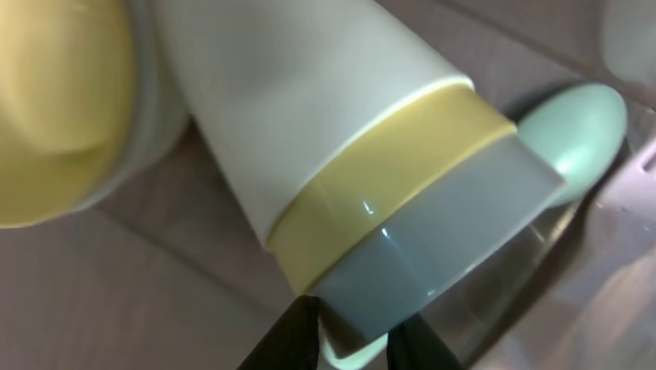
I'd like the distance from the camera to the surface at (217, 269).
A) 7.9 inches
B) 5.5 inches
A
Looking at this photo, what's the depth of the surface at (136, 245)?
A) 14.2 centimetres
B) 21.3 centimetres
B
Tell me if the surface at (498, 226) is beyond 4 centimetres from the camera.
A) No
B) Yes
B
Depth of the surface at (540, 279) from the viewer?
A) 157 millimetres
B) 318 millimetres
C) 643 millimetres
A
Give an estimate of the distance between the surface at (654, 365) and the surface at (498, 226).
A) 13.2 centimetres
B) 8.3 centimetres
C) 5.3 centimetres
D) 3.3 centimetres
A
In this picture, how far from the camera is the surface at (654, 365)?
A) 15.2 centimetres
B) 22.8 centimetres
A
